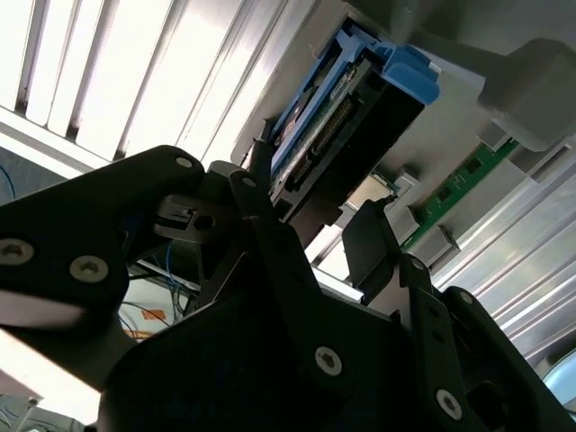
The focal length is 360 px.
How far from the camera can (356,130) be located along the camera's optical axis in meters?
0.116

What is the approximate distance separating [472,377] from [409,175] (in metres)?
0.195

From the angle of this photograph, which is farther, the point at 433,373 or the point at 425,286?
the point at 425,286

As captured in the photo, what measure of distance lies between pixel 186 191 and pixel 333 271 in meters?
0.265

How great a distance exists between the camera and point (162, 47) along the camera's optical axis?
0.813ft

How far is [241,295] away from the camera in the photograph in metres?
0.079

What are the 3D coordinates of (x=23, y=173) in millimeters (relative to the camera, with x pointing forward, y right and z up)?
(1261, -942, 146)

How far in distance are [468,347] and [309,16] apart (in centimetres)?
21.6

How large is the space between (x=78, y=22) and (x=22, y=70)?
2.40 inches

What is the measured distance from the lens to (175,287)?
4.276ft

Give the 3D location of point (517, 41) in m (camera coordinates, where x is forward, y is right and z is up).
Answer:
(0.230, 0.151, 0.113)

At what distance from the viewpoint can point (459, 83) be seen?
0.245 metres

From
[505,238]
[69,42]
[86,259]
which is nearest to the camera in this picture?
[86,259]

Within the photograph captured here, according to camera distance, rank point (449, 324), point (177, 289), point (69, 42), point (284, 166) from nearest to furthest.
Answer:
point (449, 324), point (284, 166), point (69, 42), point (177, 289)

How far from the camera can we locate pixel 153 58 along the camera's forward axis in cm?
25.2

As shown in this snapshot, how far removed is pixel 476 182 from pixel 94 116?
29.3 cm

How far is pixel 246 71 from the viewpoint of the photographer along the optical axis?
25.4 centimetres

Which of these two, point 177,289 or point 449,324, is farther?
point 177,289

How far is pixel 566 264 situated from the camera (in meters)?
0.333

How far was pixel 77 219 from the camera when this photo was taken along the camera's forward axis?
2.78 inches

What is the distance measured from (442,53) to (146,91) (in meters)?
0.204

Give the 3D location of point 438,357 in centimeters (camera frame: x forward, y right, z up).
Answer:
(7.7, 3.3, -3.1)
